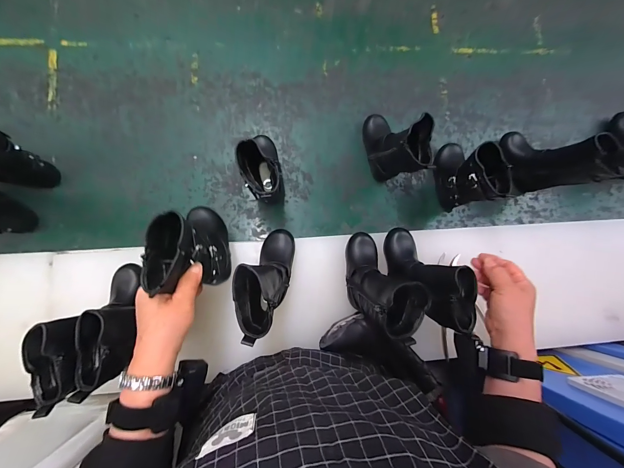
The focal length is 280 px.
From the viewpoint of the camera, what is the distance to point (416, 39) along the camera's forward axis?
0.650 metres

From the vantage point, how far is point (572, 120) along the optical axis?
0.680 meters

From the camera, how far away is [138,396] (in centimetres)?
28.8

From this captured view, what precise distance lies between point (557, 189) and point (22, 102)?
45.03 inches

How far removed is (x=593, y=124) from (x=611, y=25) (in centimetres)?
26.2

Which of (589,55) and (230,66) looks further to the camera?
(589,55)

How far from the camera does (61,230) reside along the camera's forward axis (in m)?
0.536

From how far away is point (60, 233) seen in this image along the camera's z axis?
1.754 ft

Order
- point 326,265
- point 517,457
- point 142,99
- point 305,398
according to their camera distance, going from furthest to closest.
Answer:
1. point 142,99
2. point 326,265
3. point 517,457
4. point 305,398

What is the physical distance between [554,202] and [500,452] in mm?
568

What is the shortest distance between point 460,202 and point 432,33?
414mm

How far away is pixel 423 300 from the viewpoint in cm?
38.7

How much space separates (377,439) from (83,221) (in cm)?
60.5

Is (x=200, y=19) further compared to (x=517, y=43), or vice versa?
(x=517, y=43)

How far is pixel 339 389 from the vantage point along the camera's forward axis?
0.921 ft

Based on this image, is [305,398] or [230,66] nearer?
[305,398]

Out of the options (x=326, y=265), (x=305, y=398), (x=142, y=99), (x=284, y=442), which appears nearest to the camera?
(x=284, y=442)

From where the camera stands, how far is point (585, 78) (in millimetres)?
705

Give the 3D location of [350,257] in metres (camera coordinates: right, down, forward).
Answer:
(0.069, 0.042, 0.504)

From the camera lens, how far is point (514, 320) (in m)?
0.375

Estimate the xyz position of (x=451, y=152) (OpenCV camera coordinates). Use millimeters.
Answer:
(296, -174, 603)

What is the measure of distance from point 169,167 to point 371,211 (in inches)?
16.61

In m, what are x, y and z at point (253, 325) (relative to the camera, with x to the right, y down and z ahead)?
(-0.076, 0.119, 0.371)
